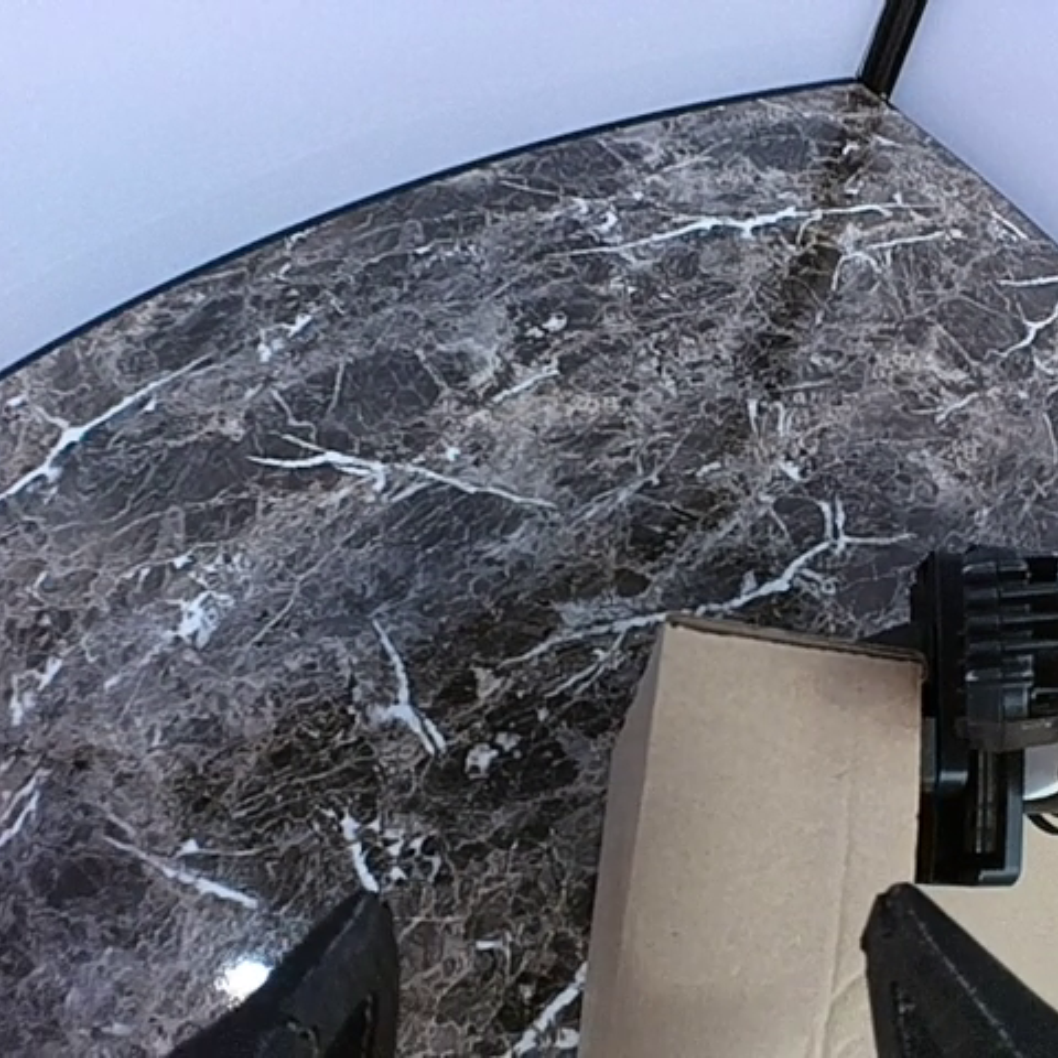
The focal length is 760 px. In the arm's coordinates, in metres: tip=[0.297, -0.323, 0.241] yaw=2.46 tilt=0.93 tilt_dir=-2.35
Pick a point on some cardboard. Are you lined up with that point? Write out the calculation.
Cardboard: pixel (763, 776)
Going straight down, the gripper lands at: (610, 928)
Gap right in the picture ~ 0.032 m
Gap up in the picture ~ 0.031 m
Picture right, in the arm's axes = (cos(yaw), sin(yaw)) = (cos(2.46), sin(2.46)) = (-0.777, 0.630)
Picture up, in the arm's axes = (-sin(yaw), cos(yaw)) = (-0.630, -0.777)
Move = gap right * picture right + gap up * picture up = 0.032 * (-0.777, 0.630) + 0.031 * (-0.630, -0.777) = (-0.044, -0.004) m
Target = tip + move = (0.297, -0.323) + (-0.044, -0.004) = (0.253, -0.327) m
Distance to move = sqrt((-0.044)**2 + (-0.004)**2) = 0.044 m
Lined up (within 0.02 m)? 0.044 >= 0.02, so no
